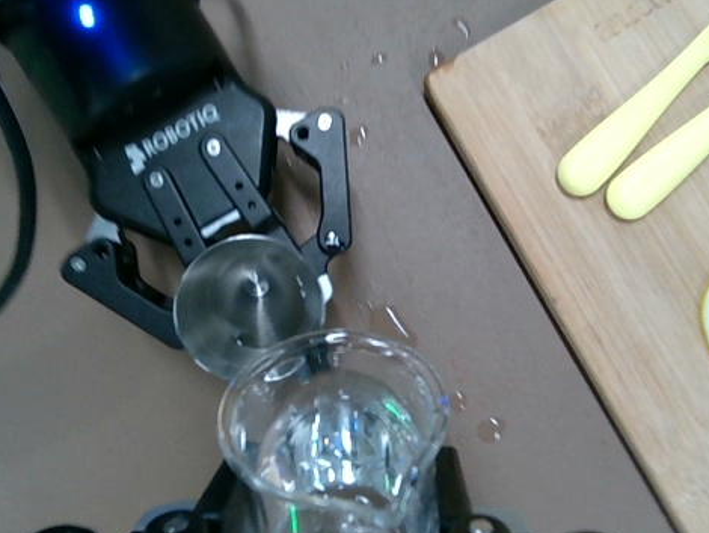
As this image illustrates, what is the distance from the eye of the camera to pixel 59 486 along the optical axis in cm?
31.5

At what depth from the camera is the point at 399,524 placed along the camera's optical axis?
5.29 inches

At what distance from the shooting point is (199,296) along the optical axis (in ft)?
0.63

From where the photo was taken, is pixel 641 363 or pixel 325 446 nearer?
pixel 325 446

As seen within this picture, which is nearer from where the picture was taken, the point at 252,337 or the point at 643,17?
the point at 252,337

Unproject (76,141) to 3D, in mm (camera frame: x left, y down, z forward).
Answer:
(99, -45, 212)

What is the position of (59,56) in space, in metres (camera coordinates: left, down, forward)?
(0.095, -0.068, 0.192)

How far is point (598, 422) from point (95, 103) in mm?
258

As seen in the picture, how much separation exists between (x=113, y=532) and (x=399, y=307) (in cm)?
19.0

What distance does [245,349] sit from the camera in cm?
19.3

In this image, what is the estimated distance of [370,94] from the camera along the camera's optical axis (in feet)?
1.00

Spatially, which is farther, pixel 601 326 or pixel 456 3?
pixel 456 3

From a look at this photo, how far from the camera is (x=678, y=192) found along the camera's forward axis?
0.873 feet

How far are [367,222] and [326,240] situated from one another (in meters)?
0.08

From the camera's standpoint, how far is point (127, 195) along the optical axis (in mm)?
215

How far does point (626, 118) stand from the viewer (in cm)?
26.6

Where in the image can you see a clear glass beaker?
(332, 480)

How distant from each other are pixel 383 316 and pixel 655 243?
135mm
